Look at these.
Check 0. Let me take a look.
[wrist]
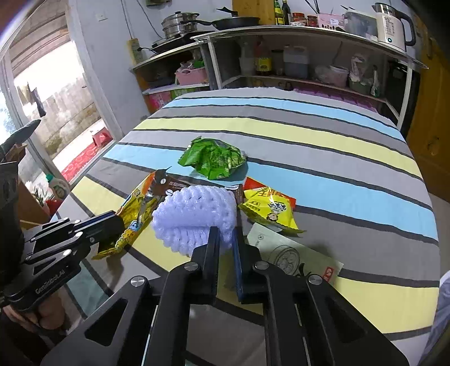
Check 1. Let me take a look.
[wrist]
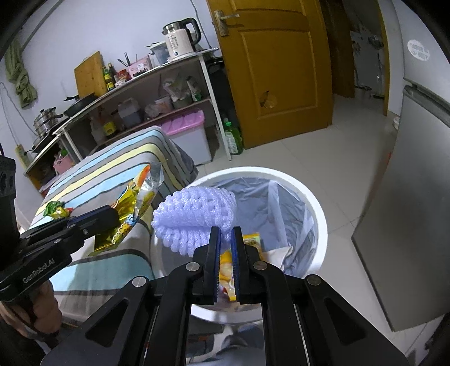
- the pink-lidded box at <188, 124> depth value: 0.989 m
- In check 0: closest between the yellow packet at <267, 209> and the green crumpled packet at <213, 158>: the yellow packet
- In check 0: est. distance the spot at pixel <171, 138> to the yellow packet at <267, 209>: 0.223 m
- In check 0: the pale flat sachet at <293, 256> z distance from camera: 0.117 m
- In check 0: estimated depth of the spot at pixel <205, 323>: 0.098 m
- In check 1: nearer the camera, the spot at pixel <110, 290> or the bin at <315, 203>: the spot at pixel <110, 290>
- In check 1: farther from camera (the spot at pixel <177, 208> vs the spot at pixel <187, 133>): the spot at pixel <187, 133>
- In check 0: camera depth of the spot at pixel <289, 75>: 0.854 m
